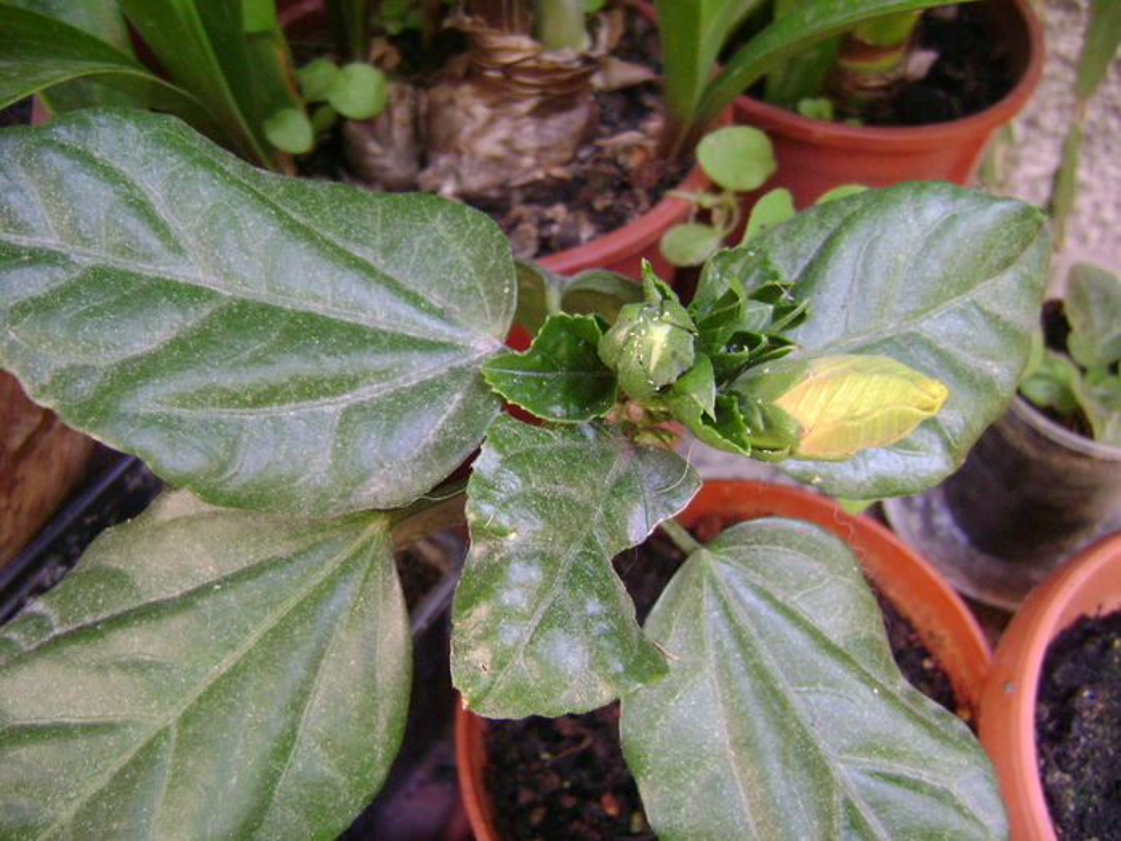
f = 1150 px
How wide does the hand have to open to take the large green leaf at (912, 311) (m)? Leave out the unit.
0.077
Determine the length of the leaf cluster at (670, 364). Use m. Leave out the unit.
0.071
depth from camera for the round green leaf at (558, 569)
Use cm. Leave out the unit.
24.5
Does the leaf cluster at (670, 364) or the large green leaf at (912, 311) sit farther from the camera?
large green leaf
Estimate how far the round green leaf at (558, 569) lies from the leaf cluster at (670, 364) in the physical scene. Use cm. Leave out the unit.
4.9
